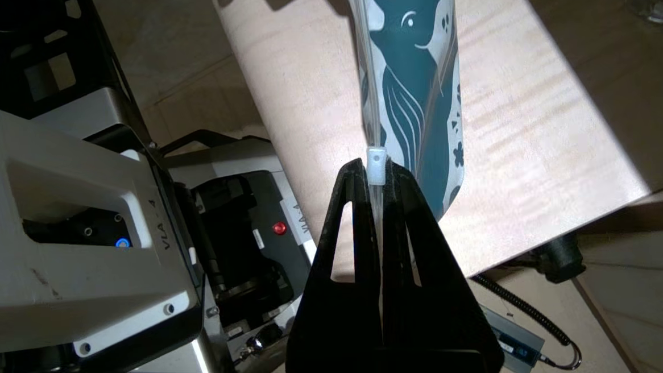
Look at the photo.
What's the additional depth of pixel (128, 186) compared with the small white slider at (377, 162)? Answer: About 27.0 cm
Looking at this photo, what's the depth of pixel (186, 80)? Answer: About 117.7 cm
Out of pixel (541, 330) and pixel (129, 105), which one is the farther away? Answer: Pixel (541, 330)
